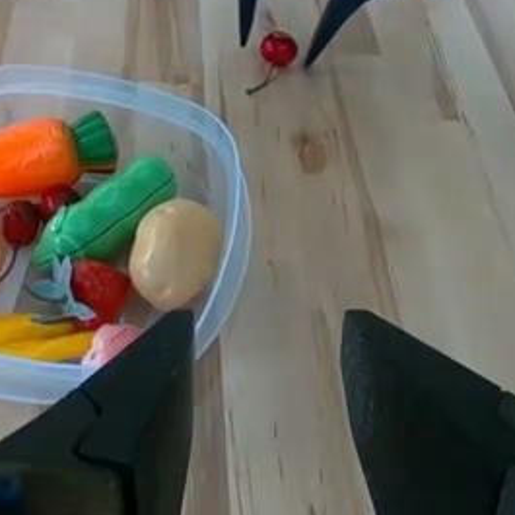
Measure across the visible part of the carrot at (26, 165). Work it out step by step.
True size ≈ 3.7 cm
Opposite edges: (14, 124), (35, 193)
Size in the image = √((35 - 14)² + (193 - 124)²) = 72 px
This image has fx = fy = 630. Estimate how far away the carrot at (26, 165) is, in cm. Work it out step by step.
Distance from the camera = focal length × true size / size in the image = 630 × 3.7 / 72 = 32.4 cm
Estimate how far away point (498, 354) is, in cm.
33.5
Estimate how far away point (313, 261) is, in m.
0.355
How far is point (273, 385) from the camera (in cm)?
30.9
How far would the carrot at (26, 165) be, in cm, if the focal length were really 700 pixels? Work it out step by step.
Distance from the camera = focal length × true size / size in the image = 700 × 3.7 / 72 = 36.0 cm
